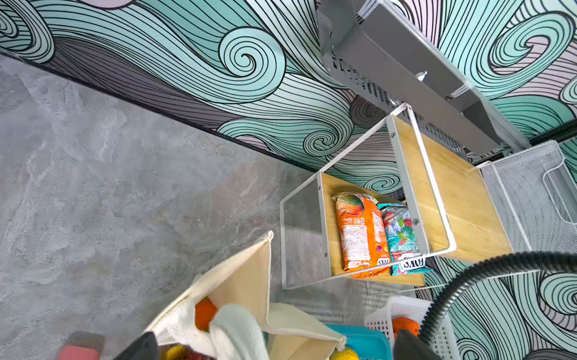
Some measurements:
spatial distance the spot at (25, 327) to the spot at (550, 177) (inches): 41.8
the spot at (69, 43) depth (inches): 17.3
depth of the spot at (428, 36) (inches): 18.9
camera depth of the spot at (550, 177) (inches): 25.1
